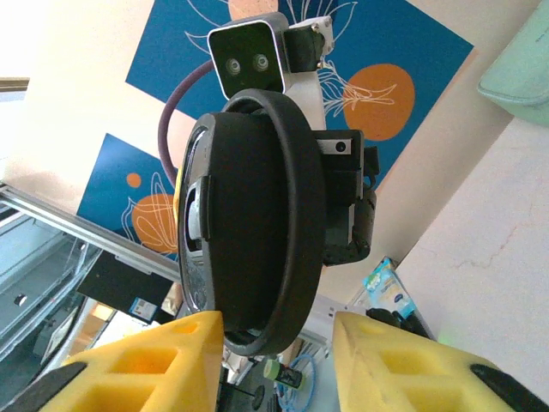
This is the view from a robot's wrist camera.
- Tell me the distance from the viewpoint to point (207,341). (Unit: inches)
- ~2.9 in.
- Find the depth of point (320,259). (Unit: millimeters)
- ~74 mm.
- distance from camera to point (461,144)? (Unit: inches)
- ~29.8 in.
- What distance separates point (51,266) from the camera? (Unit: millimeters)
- ~5404 mm.
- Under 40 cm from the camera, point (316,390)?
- No.
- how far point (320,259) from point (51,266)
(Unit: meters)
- ~6.497 m.
